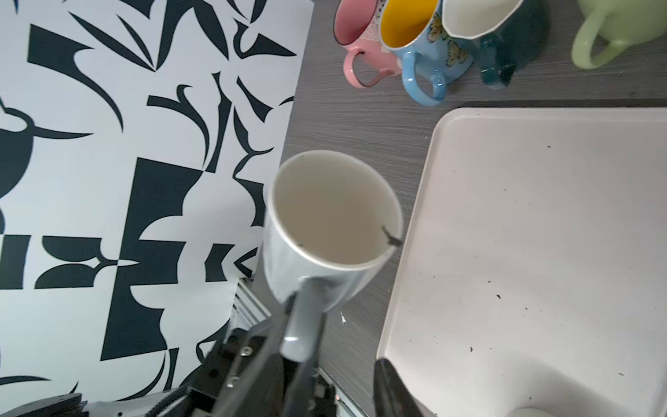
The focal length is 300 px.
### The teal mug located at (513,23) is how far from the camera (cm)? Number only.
27.7

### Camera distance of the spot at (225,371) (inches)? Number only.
8.2

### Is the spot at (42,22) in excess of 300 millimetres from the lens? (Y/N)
Y

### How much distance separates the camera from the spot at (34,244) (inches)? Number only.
20.4

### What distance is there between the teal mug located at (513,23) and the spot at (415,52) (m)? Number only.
0.103

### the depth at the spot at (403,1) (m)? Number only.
0.372

